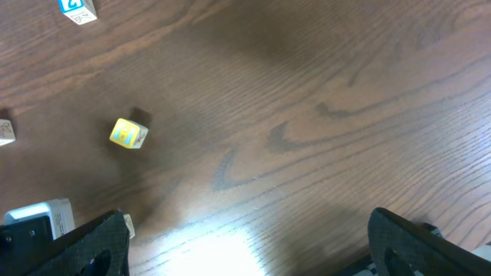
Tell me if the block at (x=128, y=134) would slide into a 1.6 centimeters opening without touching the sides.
No
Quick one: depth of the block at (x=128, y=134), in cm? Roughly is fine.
31
